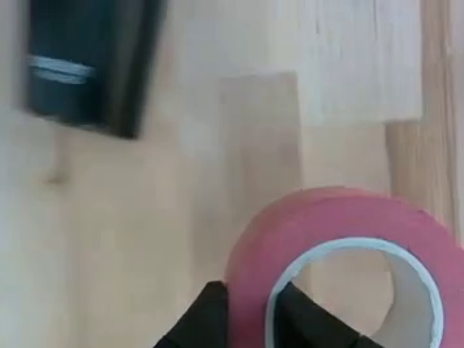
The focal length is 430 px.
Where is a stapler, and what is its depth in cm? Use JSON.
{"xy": [93, 58], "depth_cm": 12.5}
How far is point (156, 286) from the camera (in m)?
0.17
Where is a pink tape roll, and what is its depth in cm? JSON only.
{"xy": [357, 307], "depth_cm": 16.6}
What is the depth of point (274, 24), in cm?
15.4
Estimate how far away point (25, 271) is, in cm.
17.5
